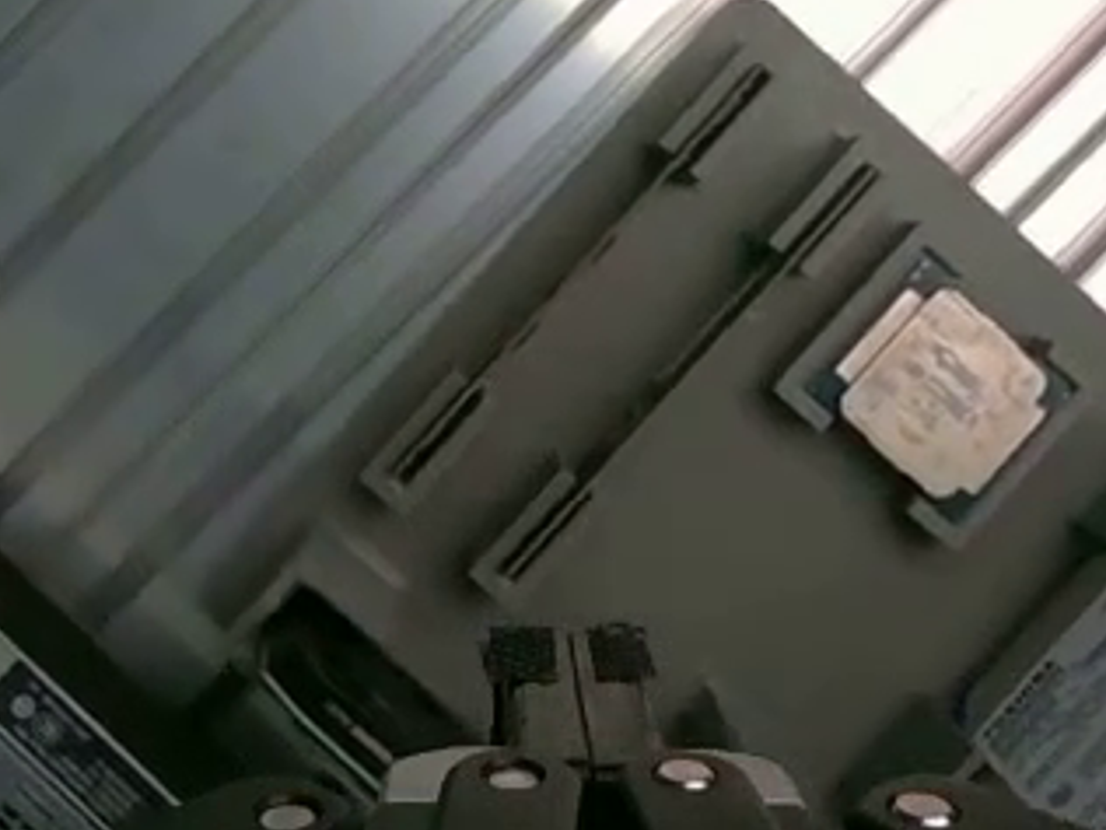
The estimated depth of the square silver processor chip from the camera is 35.0 cm.
In reality, the square silver processor chip is 4.8 cm wide.
